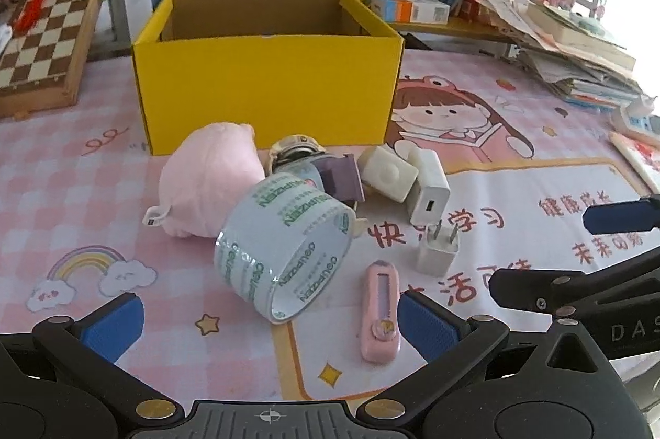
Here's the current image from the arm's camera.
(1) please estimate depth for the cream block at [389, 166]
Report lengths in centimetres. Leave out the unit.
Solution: 28.8
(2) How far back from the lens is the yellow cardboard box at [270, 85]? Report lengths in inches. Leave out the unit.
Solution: 13.3
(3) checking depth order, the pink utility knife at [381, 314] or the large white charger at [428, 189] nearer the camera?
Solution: pink utility knife
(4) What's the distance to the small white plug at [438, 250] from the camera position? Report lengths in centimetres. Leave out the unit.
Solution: 25.9
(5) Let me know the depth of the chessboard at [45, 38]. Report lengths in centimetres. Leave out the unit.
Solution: 45.1
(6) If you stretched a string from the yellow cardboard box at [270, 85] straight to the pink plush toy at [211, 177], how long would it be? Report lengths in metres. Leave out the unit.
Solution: 0.130
